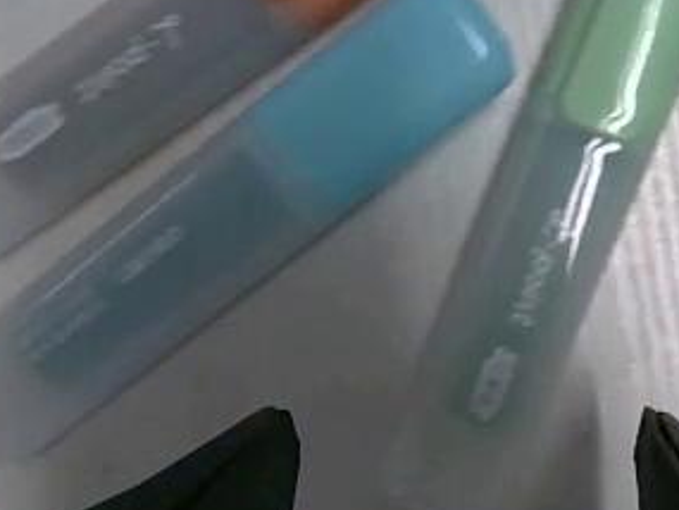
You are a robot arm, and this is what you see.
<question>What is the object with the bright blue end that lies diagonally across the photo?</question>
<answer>It appears to be a highlighter pen with a translucent body.</answer>
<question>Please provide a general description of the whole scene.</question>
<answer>Three highlighter-like pens with orange, blue and green ends lie on a pale surface, with pale lettering on their translucent bodies. The orange-ended one is only partly in view at the upper left, and the image is somewhat blurred. Two black tips, which appear to belong to a gripper, are visible along the bottom edge.</answer>
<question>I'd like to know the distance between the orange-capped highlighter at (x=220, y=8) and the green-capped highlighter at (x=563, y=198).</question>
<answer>~7 cm</answer>
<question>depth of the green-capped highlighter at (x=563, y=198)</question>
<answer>~16 cm</answer>
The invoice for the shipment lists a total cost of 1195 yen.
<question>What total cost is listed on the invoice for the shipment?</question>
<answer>The invoice lists a total cost of 1195 yen.</answer>
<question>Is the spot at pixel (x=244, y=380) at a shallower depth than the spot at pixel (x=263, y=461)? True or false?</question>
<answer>false</answer>
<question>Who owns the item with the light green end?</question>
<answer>The photo does not show who owns that item, so this cannot be determined.</answer>
